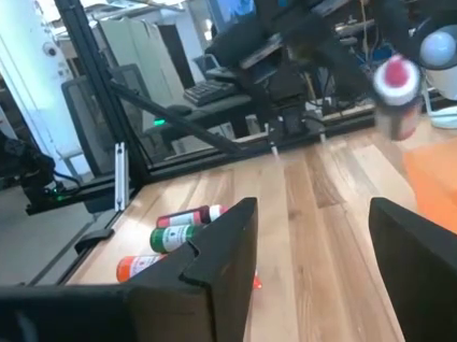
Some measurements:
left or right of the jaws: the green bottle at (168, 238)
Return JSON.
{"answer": "left"}
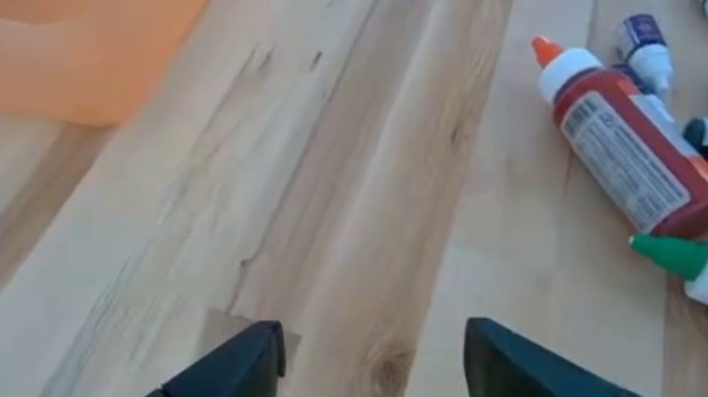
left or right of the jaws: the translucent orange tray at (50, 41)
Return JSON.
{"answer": "left"}
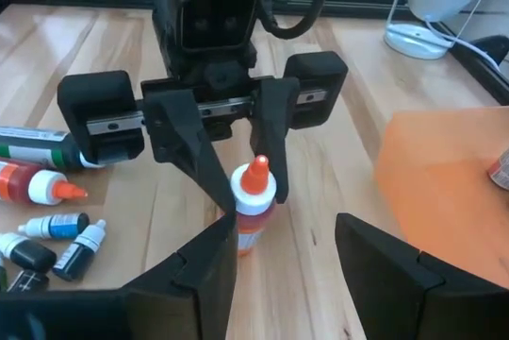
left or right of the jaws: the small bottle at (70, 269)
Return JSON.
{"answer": "left"}
